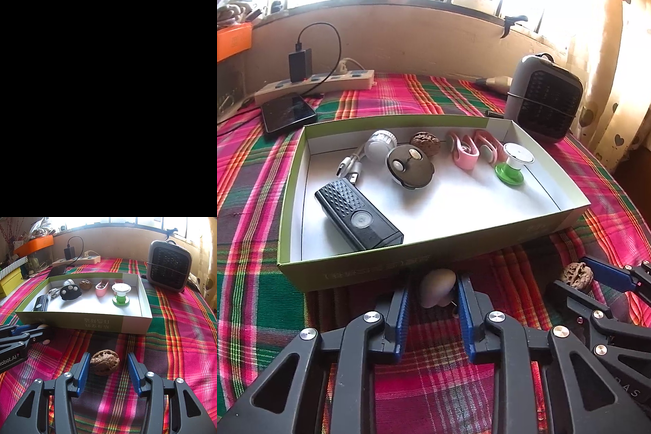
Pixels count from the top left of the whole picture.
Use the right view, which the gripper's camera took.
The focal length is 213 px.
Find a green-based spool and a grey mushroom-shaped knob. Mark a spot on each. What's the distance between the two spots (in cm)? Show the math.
Green-based spool: pixel (511, 164), depth ≈ 19.3 cm
Grey mushroom-shaped knob: pixel (436, 287), depth ≈ 10.9 cm
Offset across the image ≈ 11.9 cm
Depth offset = 19.3 − 10.9 = 8.4 cm
Total distance = √(offset across the image² + depth offset²) = √(11.9² + 8.4²) = 14.6 cm
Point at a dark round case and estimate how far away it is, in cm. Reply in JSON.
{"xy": [409, 167], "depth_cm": 16.5}
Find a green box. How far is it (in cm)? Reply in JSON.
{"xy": [364, 269], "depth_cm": 10.7}
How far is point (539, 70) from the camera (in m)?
0.21
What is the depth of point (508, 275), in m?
0.14
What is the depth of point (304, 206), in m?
0.15
